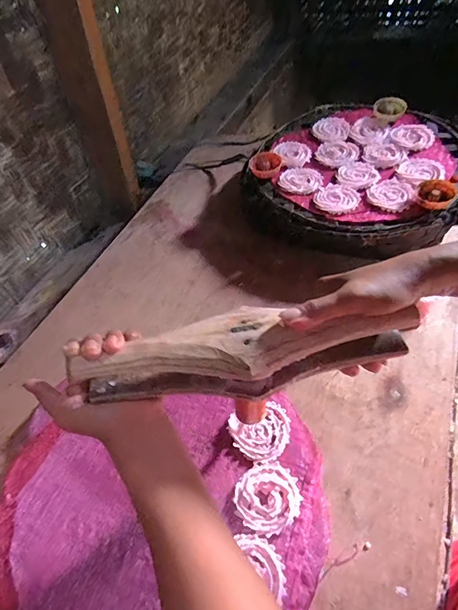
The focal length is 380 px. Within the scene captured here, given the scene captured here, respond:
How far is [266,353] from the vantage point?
0.308 m

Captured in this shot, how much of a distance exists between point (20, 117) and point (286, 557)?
2.684 ft

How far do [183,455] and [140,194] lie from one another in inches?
29.28

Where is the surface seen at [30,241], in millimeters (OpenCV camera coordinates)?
(-417, -134, 801)

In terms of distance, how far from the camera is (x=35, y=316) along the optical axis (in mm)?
717

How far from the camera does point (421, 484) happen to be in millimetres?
439

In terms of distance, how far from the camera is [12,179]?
0.729 meters

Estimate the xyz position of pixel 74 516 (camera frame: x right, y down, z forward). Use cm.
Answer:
(-17.8, 24.5, 44.1)

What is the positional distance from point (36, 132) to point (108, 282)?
34.7 cm

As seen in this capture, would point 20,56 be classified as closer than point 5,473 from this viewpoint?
No

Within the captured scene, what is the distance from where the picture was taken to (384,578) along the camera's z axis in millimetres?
387

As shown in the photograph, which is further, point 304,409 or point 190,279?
point 190,279

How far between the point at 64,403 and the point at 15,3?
2.246 ft

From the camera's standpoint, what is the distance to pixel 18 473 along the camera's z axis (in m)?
0.472

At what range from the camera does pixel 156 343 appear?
0.319 metres

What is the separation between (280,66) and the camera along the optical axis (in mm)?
1743

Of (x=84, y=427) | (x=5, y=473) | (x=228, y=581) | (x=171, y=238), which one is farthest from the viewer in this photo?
(x=171, y=238)

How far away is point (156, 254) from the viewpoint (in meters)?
0.731

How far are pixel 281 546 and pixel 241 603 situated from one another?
143mm

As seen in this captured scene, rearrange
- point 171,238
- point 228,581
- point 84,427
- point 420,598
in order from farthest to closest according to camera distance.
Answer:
1. point 171,238
2. point 420,598
3. point 84,427
4. point 228,581

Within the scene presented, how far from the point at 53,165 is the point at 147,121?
0.324m

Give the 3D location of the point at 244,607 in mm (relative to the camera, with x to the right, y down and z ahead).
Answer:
(11, 213, 269)

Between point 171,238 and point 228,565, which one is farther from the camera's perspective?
point 171,238
